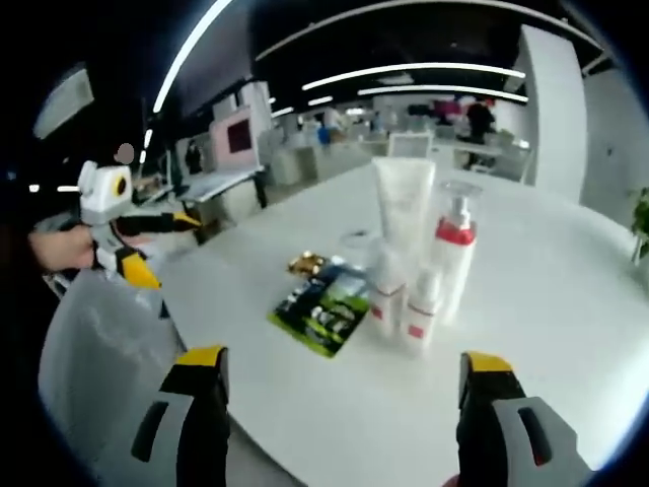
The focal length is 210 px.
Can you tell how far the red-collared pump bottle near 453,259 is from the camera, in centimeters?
18.0
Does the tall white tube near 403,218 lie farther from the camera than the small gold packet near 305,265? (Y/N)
N
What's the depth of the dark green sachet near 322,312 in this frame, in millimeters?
277
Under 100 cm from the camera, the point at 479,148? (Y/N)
N
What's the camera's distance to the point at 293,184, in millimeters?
3329
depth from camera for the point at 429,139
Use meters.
1.577
